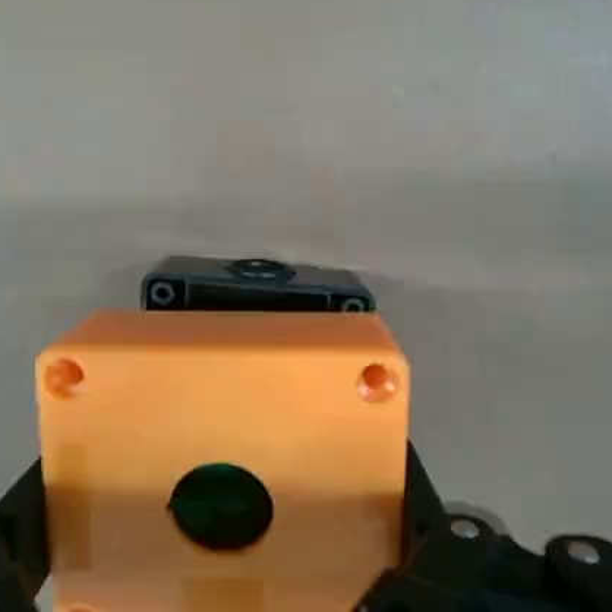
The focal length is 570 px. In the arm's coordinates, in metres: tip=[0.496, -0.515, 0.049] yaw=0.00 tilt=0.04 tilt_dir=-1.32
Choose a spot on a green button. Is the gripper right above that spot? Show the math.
Green button: at (218, 507)
Going straight down, the gripper lands at: (236, 452)
Offset right in the picture ≈ -0.001 m
Offset up in the picture ≈ 0.008 m (measured parallel to the ground, though from here the point appears below the landing spot)
Picture right, in the arm's axes = (cos(yaw), sin(yaw)) = (cos(0.00), sin(0.00)) = (1.000, 0.000)
Picture up, in the arm's axes = (-sin(yaw), cos(yaw)) = (0.000, 1.000)
Move = offset right × picture right + offset up × picture up = -0.001 × (1.000, 0.000) + 0.008 × (0.000, 1.000) = (-0.001, 0.008) m
Goal = tip + move = (0.496, -0.515) + (-0.001, 0.008) = (0.495, -0.507) m
Distance to move = √((-0.001)² + 0.008²) = 0.008 m
Lined up (within 0.02 m)? 0.008 < 0.02, so yes
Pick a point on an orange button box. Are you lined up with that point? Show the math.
Orange button box: at (218, 391)
Going straight down, the gripper lands at: (236, 452)
Offset right in the picture ≈ -0.001 m
Offset up in the picture ≈ 0.033 m
Picture right, in the arm's axes = (cos(yaw), sin(yaw)) = (cos(0.00), sin(0.00)) = (1.000, 0.000)
Picture up, in the arm's axes = (-sin(yaw), cos(yaw)) = (0.000, 1.000)
Move = offset right × picture right + offset up × picture up = -0.001 × (1.000, 0.000) + 0.033 × (0.000, 1.000) = (-0.001, 0.033) m
Goal = tip + move = (0.496, -0.515) + (-0.001, 0.033) = (0.495, -0.482) m
Distance to move = √((-0.001)² + 0.033²) = 0.033 m
Lined up (within 0.02 m)? 0.033 ≥ 0.02, so no
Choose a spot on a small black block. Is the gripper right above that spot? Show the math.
Small black block: at (256, 289)
Going straight down, the gripper lands at: (236, 452)
Offset right in the picture ≈ 0.006 m
Offset up in the picture ≈ 0.042 m
Picture right, in the arm's axes = (cos(yaw), sin(yaw)) = (cos(0.00), sin(0.00)) = (1.000, 0.000)
Picture up, in the arm's axes = (-sin(yaw), cos(yaw)) = (0.000, 1.000)
Move = offset right × picture right + offset up × picture up = 0.006 × (1.000, 0.000) + 0.042 × (0.000, 1.000) = (0.006, 0.042) m
Goal = tip + move = (0.496, -0.515) + (0.006, 0.042) = (0.502, -0.473) m
Distance to move = √(0.006² + 0.042²) = 0.042 m
Lined up (within 0.02 m)? 0.042 ≥ 0.02, so no
